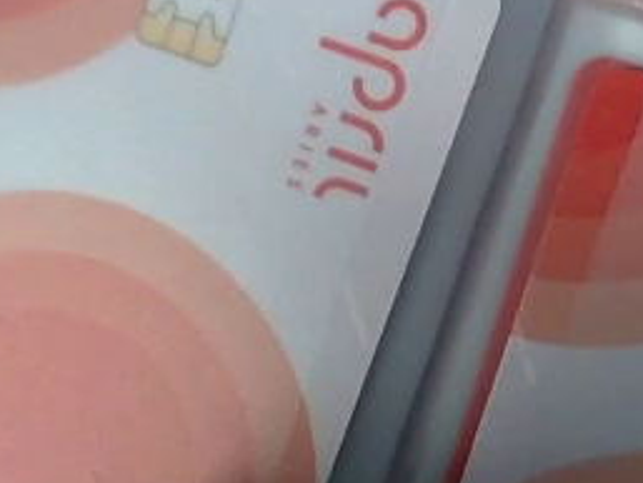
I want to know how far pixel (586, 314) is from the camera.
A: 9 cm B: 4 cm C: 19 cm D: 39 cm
A
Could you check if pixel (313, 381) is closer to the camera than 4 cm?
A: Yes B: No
B
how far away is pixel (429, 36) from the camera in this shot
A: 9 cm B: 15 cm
A
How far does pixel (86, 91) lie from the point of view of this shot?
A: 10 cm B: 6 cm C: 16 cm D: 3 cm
A
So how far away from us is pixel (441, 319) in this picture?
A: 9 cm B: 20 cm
A
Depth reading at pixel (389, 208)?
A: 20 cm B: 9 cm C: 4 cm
B
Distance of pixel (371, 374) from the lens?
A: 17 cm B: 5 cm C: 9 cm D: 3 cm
C
